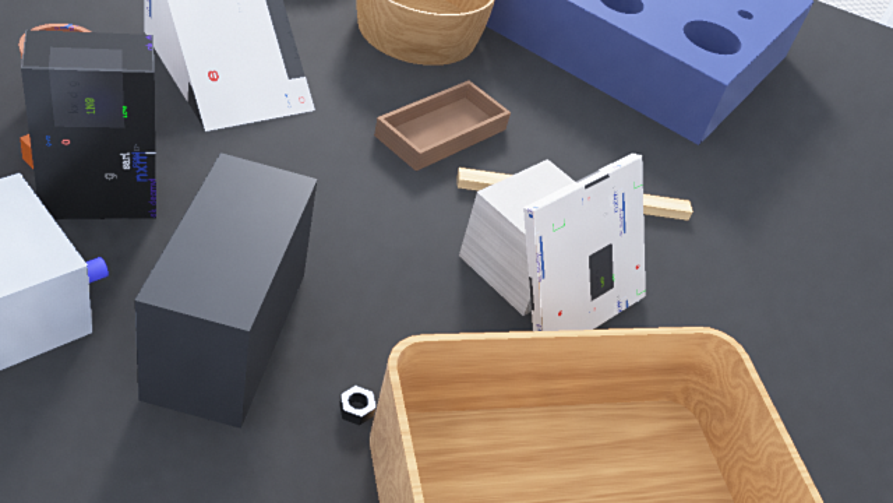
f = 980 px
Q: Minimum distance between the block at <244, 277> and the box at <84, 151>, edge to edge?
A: ~0.042 metres.
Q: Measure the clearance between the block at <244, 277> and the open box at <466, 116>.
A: ~0.125 metres.
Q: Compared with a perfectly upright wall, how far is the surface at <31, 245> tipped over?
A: ~90 degrees.
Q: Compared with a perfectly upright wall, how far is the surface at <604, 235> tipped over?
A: ~26 degrees.
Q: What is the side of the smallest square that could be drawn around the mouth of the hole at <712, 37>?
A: ~0.046 metres.
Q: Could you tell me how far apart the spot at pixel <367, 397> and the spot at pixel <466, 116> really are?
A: ~0.265 metres.
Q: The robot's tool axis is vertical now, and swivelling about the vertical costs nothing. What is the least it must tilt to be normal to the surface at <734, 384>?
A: ~90 degrees.
